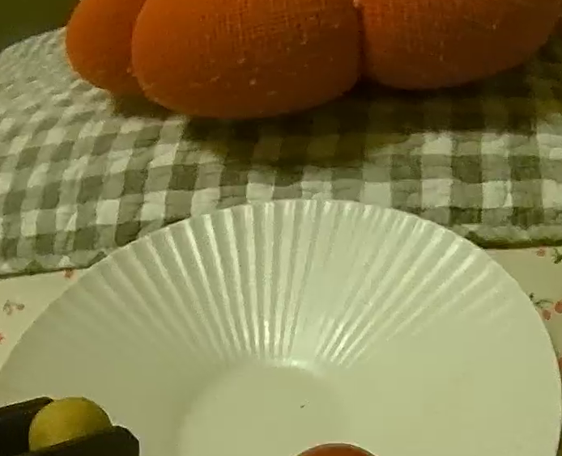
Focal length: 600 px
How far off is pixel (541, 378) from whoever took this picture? ~17.4 cm.
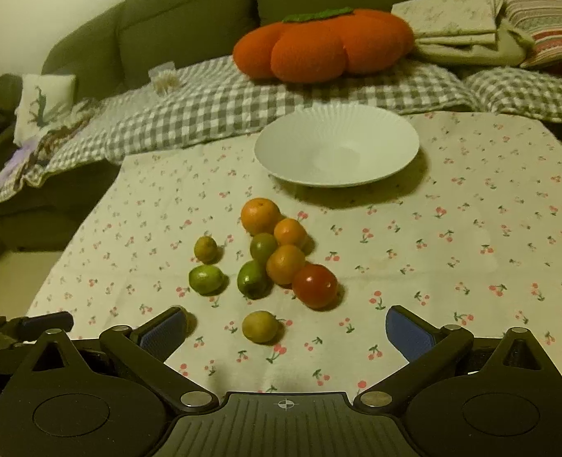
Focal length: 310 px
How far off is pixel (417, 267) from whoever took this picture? ~24.7 cm.
